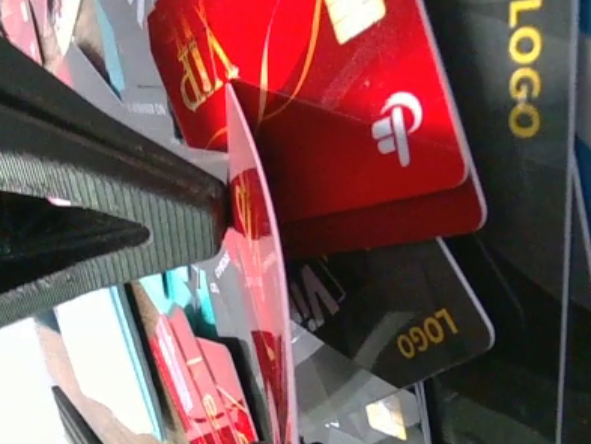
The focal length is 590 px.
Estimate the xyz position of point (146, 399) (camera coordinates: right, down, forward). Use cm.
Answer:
(-7.0, 8.3, 26.8)

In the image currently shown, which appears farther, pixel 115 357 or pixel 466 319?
pixel 115 357

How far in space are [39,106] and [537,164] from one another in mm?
100

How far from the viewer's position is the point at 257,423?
0.536ft

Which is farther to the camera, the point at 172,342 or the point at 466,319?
the point at 172,342

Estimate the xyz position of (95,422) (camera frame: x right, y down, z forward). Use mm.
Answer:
(-175, 175, 495)

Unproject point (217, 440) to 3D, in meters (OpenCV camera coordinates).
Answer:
(-0.027, 0.076, 0.199)

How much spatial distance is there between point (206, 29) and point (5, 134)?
0.04m

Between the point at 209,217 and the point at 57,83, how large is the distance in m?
0.05

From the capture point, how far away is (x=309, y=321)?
11.8 centimetres

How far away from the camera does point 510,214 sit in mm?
76

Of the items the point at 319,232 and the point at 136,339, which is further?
the point at 136,339

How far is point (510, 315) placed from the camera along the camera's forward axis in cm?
7.9

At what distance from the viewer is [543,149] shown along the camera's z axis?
0.07 metres

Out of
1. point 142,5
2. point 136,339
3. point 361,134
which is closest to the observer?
point 361,134

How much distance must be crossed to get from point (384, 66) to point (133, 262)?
0.253 feet

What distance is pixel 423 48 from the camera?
0.239ft

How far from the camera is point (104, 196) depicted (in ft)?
0.39

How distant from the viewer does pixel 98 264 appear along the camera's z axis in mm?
132

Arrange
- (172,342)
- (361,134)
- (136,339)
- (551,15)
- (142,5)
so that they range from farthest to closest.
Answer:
(136,339) > (172,342) > (142,5) > (361,134) > (551,15)

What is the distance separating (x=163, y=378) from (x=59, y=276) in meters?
0.14

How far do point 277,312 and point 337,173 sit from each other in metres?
0.03

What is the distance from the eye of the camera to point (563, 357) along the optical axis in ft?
0.24
